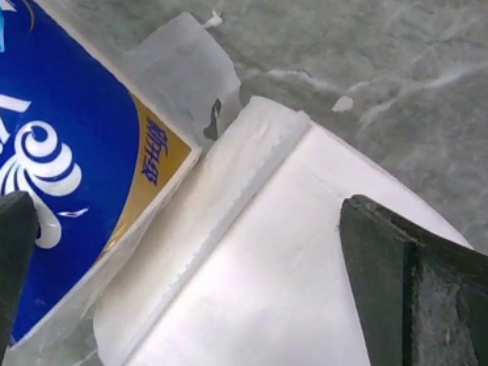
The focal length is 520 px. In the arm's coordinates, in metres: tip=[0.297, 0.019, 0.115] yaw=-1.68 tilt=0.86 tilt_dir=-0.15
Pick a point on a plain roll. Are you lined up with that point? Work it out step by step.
Plain roll: at (264, 356)
Going straight down, the gripper lands at: (195, 191)
Gap right in the picture ≈ 0.022 m
Gap up in the picture ≈ -0.050 m
Picture right, in the arm's axes = (cos(yaw), sin(yaw)) = (cos(-1.68), sin(-1.68)) = (-0.109, -0.994)
Picture up, in the arm's axes = (-sin(yaw), cos(yaw)) = (0.994, -0.109)
Move = gap right * picture right + gap up * picture up = 0.022 * (-0.109, -0.994) + (-0.050) * (0.994, -0.109) = (-0.052, -0.016) m
Goal = tip + move = (0.297, 0.019) + (-0.052, -0.016) = (0.245, 0.003) m
Length of the move = sqrt((-0.052)^2 + (-0.016)^2) = 0.054 m
Lined up (within 0.02 m)? 0.054 >= 0.02, so no
